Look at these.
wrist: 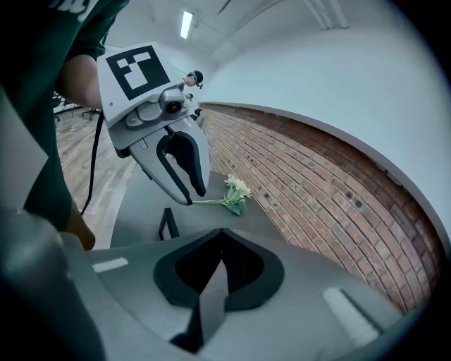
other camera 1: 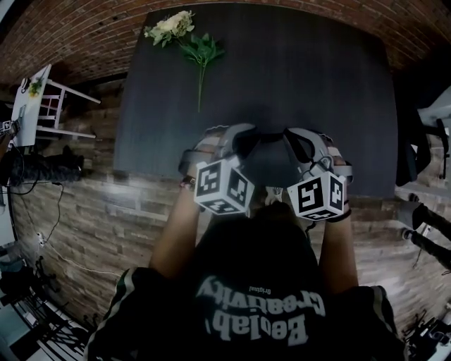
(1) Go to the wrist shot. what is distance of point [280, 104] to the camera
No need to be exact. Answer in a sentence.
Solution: From the lens, point [280, 104] is about 0.68 meters away.
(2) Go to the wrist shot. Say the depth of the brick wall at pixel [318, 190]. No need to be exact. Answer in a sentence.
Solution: From where the picture was taken, the brick wall at pixel [318, 190] is about 0.50 meters away.
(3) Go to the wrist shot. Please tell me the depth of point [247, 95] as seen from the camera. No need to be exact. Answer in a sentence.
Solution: The distance between the lens and point [247, 95] is 1.04 meters.
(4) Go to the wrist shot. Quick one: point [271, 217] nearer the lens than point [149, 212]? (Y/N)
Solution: N
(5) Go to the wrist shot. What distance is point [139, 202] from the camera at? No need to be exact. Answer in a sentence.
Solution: The z-distance from the camera to point [139, 202] is 0.29 meters.
